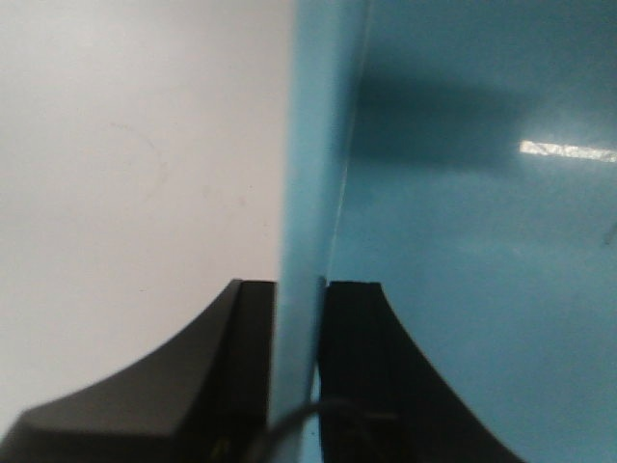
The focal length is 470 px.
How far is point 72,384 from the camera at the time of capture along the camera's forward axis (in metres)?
0.25

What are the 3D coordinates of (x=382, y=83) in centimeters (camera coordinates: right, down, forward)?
(3.0, -4.5, 16.9)

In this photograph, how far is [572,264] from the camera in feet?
0.59

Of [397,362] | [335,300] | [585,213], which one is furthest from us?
[585,213]

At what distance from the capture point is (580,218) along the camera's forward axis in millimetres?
174

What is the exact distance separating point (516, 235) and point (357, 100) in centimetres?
7.8

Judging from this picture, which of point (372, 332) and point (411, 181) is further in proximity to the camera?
point (411, 181)

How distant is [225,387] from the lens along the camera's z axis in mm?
77

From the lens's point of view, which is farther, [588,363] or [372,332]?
[588,363]

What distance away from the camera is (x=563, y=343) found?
0.620 ft

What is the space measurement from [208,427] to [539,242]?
15.1 cm

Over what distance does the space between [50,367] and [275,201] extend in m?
0.15

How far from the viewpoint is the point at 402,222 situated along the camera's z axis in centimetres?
18.2

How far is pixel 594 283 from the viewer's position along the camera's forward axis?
0.592ft

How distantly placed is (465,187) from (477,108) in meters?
0.03

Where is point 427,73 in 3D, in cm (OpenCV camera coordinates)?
(4.5, -4.8, 16.6)

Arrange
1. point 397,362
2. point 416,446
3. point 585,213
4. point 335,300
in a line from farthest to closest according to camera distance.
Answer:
point 585,213
point 335,300
point 397,362
point 416,446

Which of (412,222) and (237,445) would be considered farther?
(412,222)

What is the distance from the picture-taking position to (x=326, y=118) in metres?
0.18

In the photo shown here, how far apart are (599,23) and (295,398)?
0.507 feet

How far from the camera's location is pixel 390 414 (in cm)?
6.8

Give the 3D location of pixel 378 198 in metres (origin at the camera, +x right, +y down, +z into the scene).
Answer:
(0.031, -0.005, 0.181)

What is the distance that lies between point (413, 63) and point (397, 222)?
58 millimetres
